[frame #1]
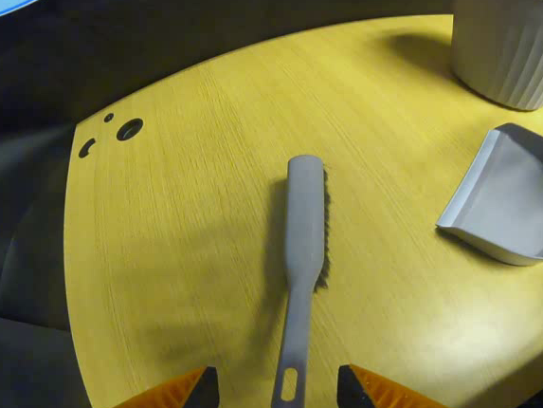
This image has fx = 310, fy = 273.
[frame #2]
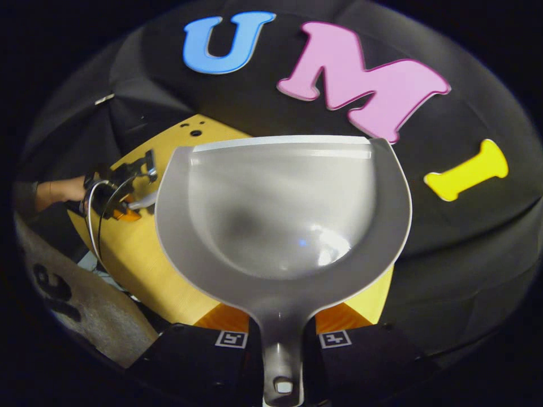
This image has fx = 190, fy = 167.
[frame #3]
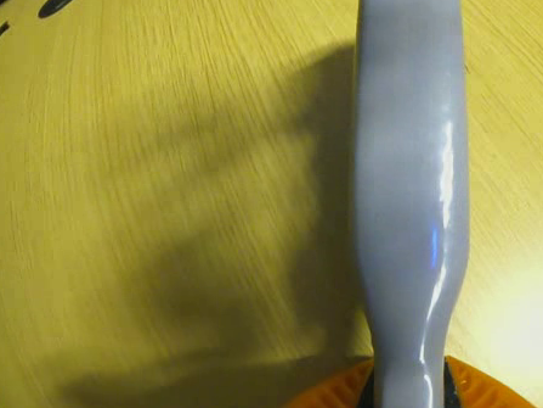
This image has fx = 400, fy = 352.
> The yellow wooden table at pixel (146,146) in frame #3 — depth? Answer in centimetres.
around 19.3 cm
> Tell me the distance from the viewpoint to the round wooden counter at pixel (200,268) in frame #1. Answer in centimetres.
around 30.5 cm
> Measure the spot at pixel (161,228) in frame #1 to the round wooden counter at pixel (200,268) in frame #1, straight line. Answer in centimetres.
around 7.9 cm
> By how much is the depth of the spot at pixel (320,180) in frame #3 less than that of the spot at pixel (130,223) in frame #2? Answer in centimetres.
23.3 cm
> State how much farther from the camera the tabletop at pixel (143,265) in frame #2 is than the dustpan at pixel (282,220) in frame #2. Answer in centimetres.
around 21.0 cm
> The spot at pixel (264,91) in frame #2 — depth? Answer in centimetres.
around 45.1 cm
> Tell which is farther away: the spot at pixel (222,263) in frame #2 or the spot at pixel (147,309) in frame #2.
the spot at pixel (147,309) in frame #2
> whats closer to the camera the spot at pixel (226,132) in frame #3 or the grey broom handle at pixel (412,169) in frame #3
the grey broom handle at pixel (412,169) in frame #3
